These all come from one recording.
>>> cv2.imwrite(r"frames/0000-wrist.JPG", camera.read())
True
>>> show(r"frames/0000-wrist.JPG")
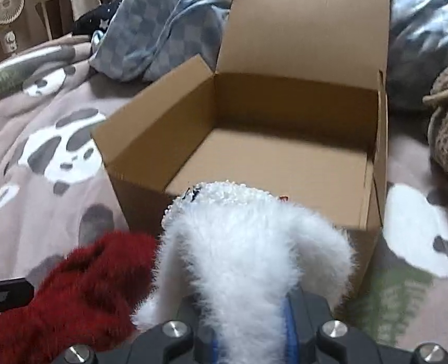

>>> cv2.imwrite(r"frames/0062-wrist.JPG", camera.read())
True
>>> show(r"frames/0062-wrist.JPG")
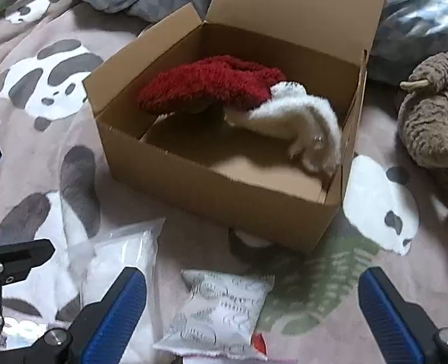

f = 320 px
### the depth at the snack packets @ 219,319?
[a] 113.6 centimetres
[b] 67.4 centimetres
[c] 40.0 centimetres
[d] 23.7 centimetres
d

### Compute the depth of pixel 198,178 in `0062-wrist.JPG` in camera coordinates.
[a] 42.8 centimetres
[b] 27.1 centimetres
b

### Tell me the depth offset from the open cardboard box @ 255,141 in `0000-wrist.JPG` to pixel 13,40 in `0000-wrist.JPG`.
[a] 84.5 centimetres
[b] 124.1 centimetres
a

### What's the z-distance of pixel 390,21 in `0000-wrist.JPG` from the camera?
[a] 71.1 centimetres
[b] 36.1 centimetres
b

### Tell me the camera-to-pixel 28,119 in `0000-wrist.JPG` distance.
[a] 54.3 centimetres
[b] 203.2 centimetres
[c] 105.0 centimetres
a

